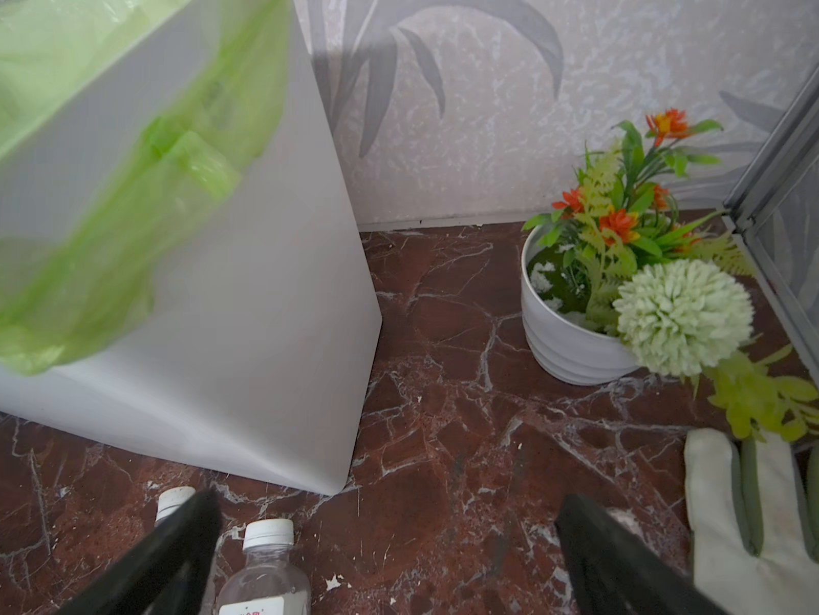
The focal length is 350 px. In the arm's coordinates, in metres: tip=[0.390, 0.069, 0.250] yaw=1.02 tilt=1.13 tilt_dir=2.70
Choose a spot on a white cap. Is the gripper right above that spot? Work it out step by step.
White cap: pixel (272, 530)
Spot straight below the gripper: (443, 565)
Offset right in the image ~ -0.134 m
Offset up in the image ~ 0.022 m
Image right, in the arm's axes = (cos(yaw), sin(yaw)) = (cos(1.02), sin(1.02)) = (0.523, 0.852)
Image up, in the arm's axes = (-sin(yaw), cos(yaw)) = (-0.852, 0.523)
Move = offset right * image right + offset up * image up = -0.134 * (0.523, 0.852) + 0.022 * (-0.852, 0.523) = (-0.089, -0.103) m
New position = tip + move = (0.390, 0.069) + (-0.089, -0.103) = (0.301, -0.034) m
Distance to move = sqrt((-0.089)**2 + (-0.103)**2) = 0.136 m
Lined up (within 0.02 m)? 0.136 >= 0.02, so no
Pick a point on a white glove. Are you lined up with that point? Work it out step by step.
White glove: pixel (780, 583)
Spot straight below the gripper: (443, 565)
Offset right in the image ~ 0.222 m
Offset up in the image ~ -0.013 m
Image right, in the arm's axes = (cos(yaw), sin(yaw)) = (cos(1.02), sin(1.02)) = (0.523, 0.852)
Image up, in the arm's axes = (-sin(yaw), cos(yaw)) = (-0.852, 0.523)
Move = offset right * image right + offset up * image up = 0.222 * (0.523, 0.852) + (-0.013) * (-0.852, 0.523) = (0.127, 0.182) m
New position = tip + move = (0.390, 0.069) + (0.127, 0.182) = (0.517, 0.251) m
Distance to move = sqrt(0.127**2 + 0.182**2) = 0.222 m
Lined up (within 0.02 m)? 0.222 >= 0.02, so no
